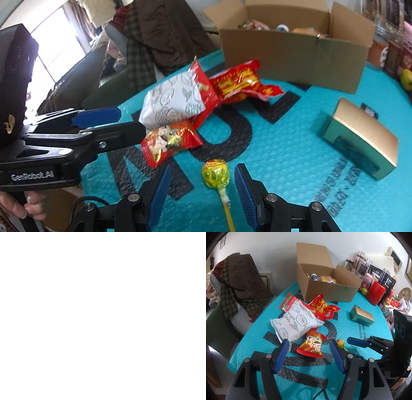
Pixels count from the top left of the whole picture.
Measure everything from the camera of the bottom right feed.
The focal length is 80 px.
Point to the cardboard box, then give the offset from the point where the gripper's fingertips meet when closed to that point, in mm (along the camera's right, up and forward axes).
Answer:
(328, 292), offset (67, 126, 126)

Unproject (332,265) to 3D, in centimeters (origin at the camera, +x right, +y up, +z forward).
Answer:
(15.3, 33.4, 39.7)

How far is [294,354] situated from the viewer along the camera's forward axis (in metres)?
0.16

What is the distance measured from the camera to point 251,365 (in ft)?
0.18

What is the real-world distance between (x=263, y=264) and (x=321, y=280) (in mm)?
702

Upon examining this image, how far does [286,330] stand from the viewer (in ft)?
0.50

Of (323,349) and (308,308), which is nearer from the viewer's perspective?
(323,349)

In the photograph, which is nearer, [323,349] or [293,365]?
[293,365]

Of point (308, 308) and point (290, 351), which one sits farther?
point (308, 308)

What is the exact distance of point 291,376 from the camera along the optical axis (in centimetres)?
12.5

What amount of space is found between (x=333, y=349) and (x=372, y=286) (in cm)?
52.9

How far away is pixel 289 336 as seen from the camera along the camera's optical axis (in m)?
0.15

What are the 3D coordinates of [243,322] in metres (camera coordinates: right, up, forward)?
(-0.492, -0.026, 0.449)

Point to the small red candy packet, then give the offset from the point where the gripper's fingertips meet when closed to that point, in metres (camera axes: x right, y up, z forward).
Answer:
(312, 345), offset (0.008, -0.016, 0.017)

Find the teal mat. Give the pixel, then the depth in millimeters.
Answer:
(367, 335), 226 millimeters

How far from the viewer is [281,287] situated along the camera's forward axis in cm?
79.6

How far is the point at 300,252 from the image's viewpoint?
13.61 inches

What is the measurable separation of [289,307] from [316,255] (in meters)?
0.40

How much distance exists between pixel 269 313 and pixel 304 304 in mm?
106

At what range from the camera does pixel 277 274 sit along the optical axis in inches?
26.94
